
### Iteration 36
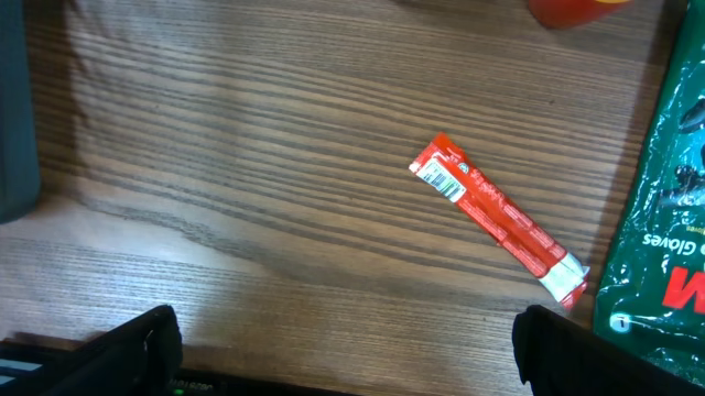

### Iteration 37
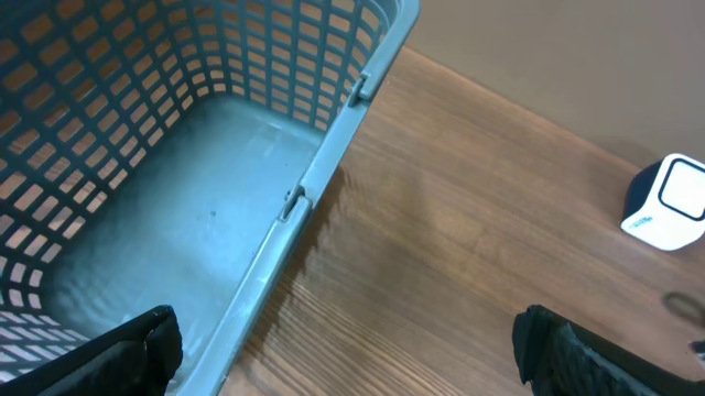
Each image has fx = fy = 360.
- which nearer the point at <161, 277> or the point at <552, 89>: point at <161, 277>
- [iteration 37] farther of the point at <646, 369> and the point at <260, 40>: point at <260, 40>
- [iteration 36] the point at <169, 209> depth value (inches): 10
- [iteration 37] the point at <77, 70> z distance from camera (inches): 14
